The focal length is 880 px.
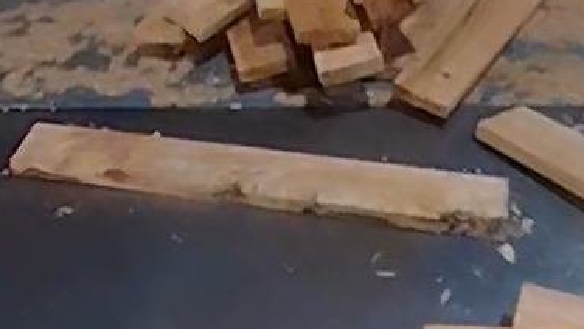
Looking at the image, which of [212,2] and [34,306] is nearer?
[34,306]

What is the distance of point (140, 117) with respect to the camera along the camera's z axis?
1058mm

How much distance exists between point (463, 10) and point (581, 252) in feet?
1.20

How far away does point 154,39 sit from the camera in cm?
108.2

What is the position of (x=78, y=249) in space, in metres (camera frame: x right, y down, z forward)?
(-0.220, 0.087, 0.895)

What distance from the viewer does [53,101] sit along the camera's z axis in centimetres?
104.9

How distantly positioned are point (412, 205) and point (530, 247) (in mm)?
117

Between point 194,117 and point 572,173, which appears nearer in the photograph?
point 572,173

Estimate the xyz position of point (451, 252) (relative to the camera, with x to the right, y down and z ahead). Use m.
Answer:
(0.151, 0.083, 0.837)

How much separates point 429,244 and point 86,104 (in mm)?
446

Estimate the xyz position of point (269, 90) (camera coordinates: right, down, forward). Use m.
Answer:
(-0.027, -0.087, 1.035)

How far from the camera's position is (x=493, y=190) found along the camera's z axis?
87.7 centimetres

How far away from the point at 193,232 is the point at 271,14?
0.892ft

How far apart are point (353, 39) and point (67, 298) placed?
0.41 metres

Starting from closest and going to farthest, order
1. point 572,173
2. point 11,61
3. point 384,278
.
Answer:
point 384,278
point 572,173
point 11,61

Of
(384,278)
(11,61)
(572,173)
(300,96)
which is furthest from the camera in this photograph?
(11,61)

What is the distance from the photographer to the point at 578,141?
93.5 cm

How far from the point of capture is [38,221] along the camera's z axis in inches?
36.06

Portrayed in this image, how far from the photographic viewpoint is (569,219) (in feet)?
2.83

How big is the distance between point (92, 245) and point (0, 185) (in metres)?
0.14

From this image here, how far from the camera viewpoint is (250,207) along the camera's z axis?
2.894 feet

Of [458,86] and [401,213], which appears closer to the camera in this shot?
[401,213]

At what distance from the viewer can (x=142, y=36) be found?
109.8cm
